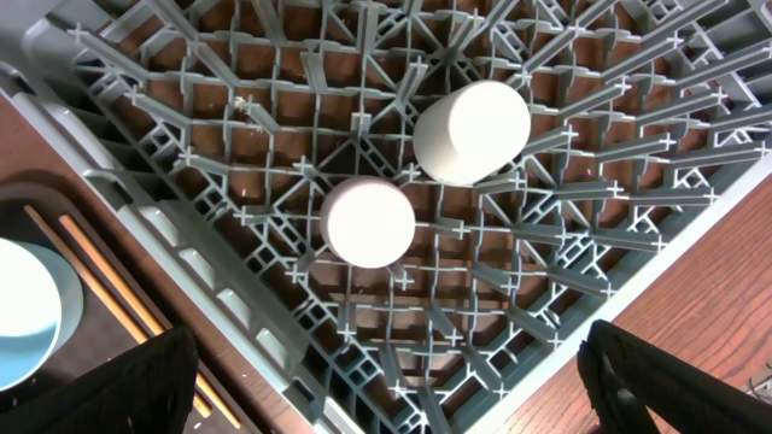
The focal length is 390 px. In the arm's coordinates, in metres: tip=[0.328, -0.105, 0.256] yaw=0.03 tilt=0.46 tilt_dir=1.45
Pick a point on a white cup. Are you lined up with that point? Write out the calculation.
White cup: pixel (473, 127)
Going straight down, the gripper lands at: (362, 262)
Error right in the picture ≈ 0.071 m
Error up in the picture ≈ 0.098 m
Picture right, in the arm's axes = (cos(yaw), sin(yaw)) = (cos(0.03), sin(0.03)) = (1.000, 0.030)
Picture up, in the arm's axes = (-sin(yaw), cos(yaw)) = (-0.030, 1.000)
Move = error right × picture right + error up × picture up = 0.071 × (1.000, 0.030) + 0.098 × (-0.030, 1.000) = (0.068, 0.100) m
Target = tip + move = (0.328, -0.105) + (0.068, 0.100) = (0.396, -0.005) m
Distance to move = √(0.068² + 0.100²) = 0.121 m
Lined up (within 0.02 m)? 0.121 ≥ 0.02, so no
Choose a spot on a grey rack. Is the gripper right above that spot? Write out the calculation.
Grey rack: pixel (655, 112)
Going straight down, the gripper lands at: (362, 262)
Error right in the picture ≈ 0.265 m
Error up in the picture ≈ 0.137 m
Picture right, in the arm's axes = (cos(yaw), sin(yaw)) = (cos(0.03), sin(0.03)) = (1.000, 0.030)
Picture up, in the arm's axes = (-sin(yaw), cos(yaw)) = (-0.030, 1.000)
Move = error right × picture right + error up × picture up = 0.265 × (1.000, 0.030) + 0.137 × (-0.030, 1.000) = (0.261, 0.145) m
Target = tip + move = (0.328, -0.105) + (0.261, 0.145) = (0.589, 0.040) m
Distance to move = √(0.261² + 0.145²) = 0.299 m
Lined up (within 0.02 m)? 0.299 ≥ 0.02, so no
